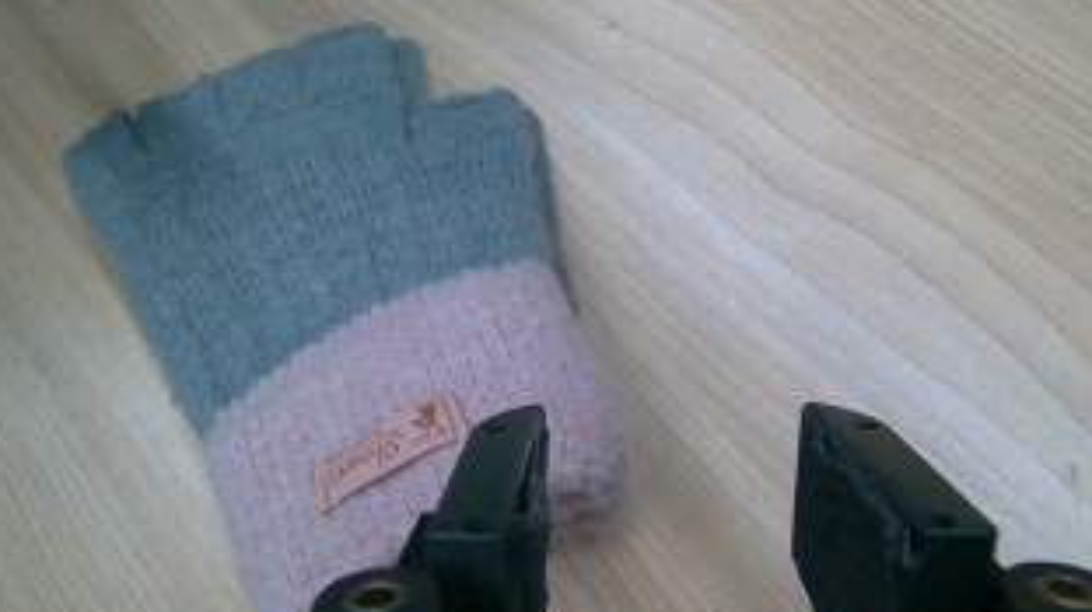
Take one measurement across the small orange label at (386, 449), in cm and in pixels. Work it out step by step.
True size ≈ 3.1 cm
Endpoints: (315, 489), (459, 409)
Size in pixels = √((459 - 315)² + (489 - 409)²) = 165 px
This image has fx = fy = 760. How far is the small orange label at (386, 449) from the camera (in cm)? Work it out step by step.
Distance from the camera = focal length · true size / size in pixels = 760 · 3.1 / 165 = 14.3 cm
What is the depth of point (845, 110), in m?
0.20
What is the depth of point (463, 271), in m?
0.18
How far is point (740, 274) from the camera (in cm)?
18.8
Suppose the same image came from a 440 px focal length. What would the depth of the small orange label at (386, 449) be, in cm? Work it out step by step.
Distance from the camera = focal length · true size / size in pixels = 440 · 3.1 / 165 = 8.3 cm
